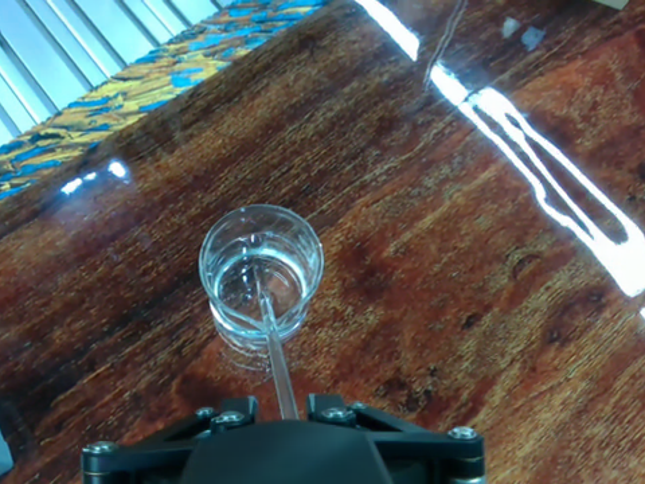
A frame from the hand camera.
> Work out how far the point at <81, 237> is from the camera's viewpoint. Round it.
In camera coordinates, the point at <81, 237> has a depth of 52 centimetres.
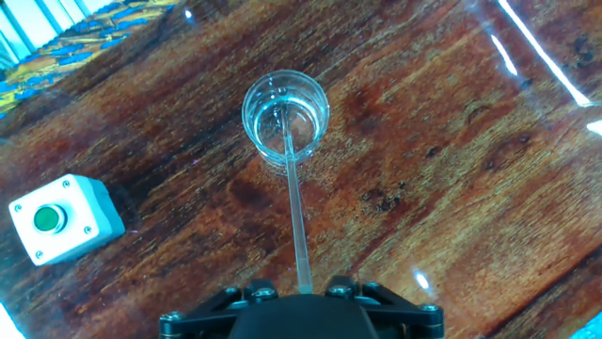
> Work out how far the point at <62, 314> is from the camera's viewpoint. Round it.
In camera coordinates, the point at <62, 314> has a depth of 49 centimetres.
